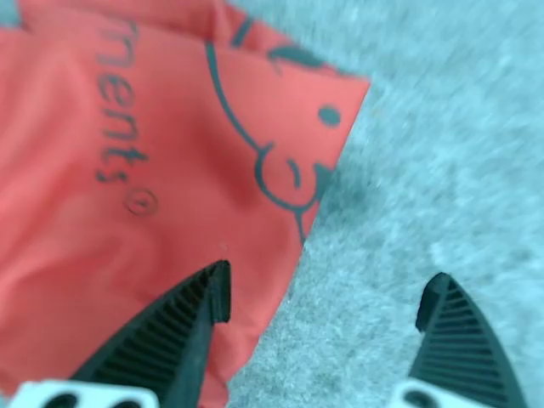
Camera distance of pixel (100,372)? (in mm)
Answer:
That's 80 mm.
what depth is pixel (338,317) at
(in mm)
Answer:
It's 162 mm away.
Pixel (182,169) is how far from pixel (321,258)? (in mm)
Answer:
Roughly 73 mm in a straight line.
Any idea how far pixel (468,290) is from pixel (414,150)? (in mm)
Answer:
Somewhere around 62 mm.
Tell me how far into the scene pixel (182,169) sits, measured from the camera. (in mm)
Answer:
173 mm or so.
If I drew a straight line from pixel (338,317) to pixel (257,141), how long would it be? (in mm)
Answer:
approx 84 mm
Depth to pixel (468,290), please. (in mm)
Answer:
Looks like 158 mm.
